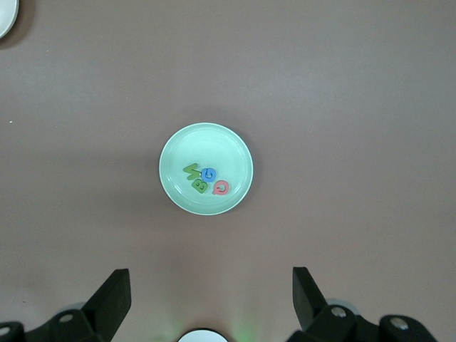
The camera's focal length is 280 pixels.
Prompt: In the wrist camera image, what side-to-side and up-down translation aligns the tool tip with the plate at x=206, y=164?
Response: Left 3.4 centimetres and up 2.6 centimetres.

